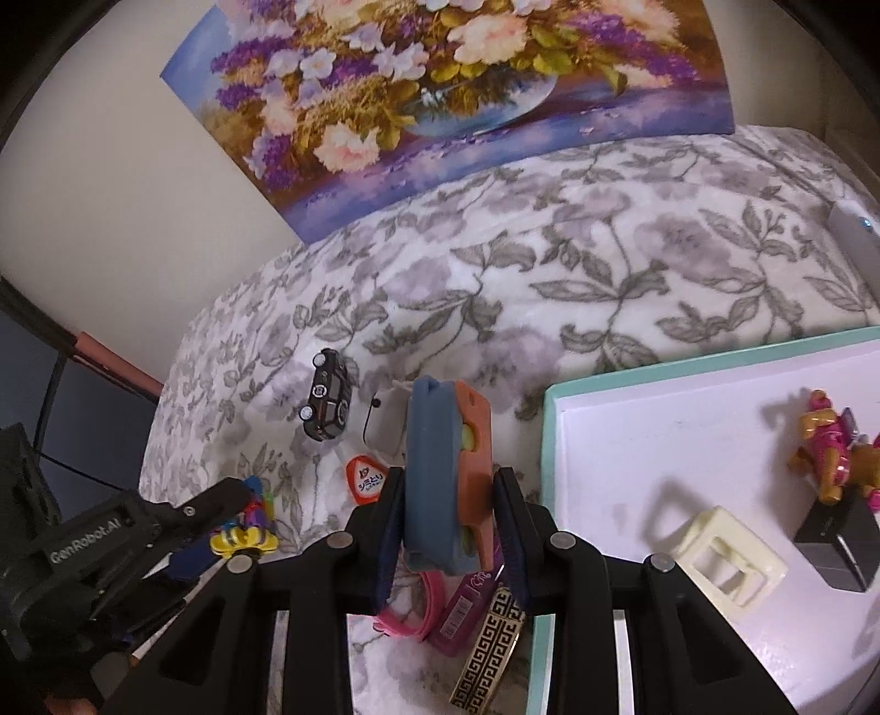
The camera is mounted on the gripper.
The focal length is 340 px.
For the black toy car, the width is 1.2 inches.
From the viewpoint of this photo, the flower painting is 10.3 inches away.
